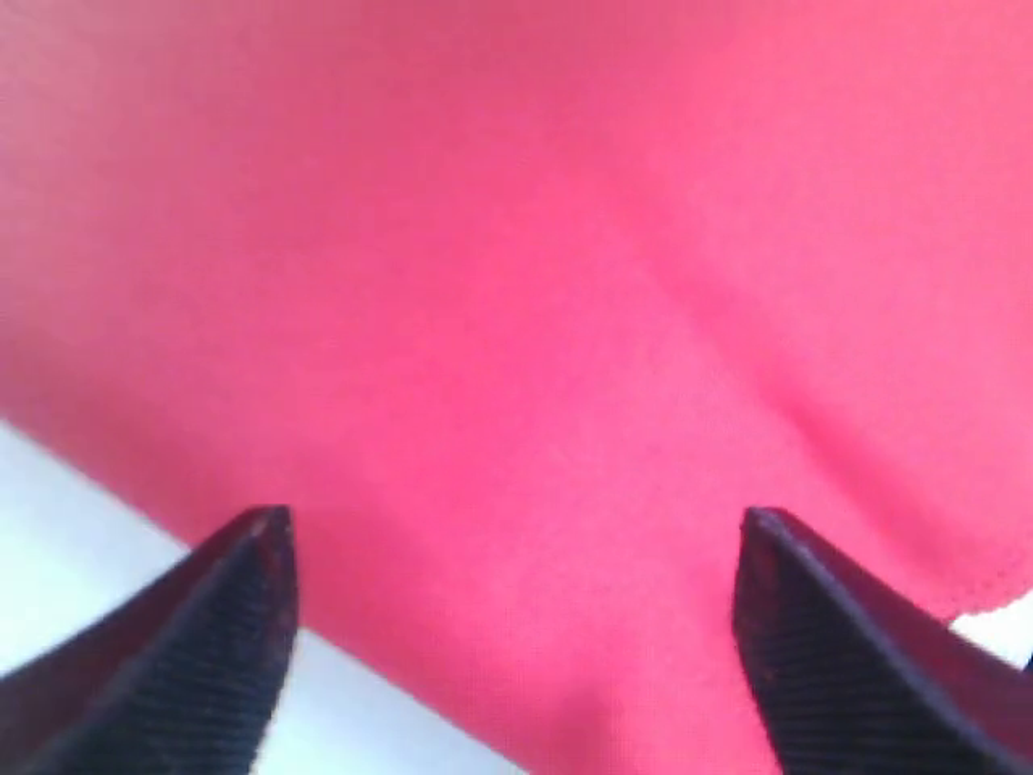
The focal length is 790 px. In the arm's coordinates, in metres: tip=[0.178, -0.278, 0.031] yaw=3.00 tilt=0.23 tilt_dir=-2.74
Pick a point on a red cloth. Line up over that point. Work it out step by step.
Red cloth: at (533, 291)
Spot straight below the gripper: (484, 472)
Error right in the picture ≈ 0.010 m
Error up in the picture ≈ 0.035 m
Picture right, in the arm's axes = (cos(yaw), sin(yaw)) = (cos(3.00), sin(3.00)) = (-0.990, 0.141)
Picture up, in the arm's axes = (-sin(yaw), cos(yaw)) = (-0.141, -0.990)
Move = error right × picture right + error up × picture up = 0.010 × (-0.990, 0.141) + 0.035 × (-0.141, -0.990) = (-0.015, -0.033) m
Target = tip + move = (0.178, -0.278) + (-0.015, -0.033) = (0.163, -0.311) m
Length of the move = √((-0.015)² + (-0.033)²) = 0.036 m
Lined up already (within 0.02 m)? 0.036 ≥ 0.02, so no
